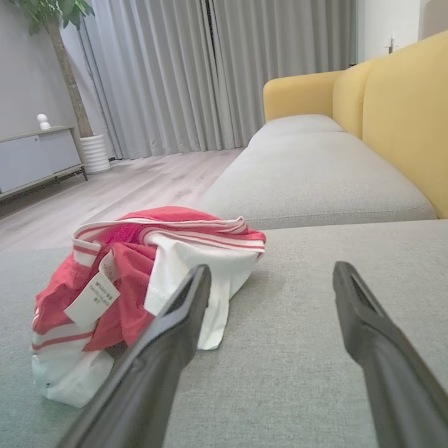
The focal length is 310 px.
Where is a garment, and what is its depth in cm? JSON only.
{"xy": [141, 249], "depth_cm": 25.3}
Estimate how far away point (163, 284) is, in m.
0.24
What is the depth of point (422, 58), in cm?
78.1
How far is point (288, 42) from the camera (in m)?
3.20
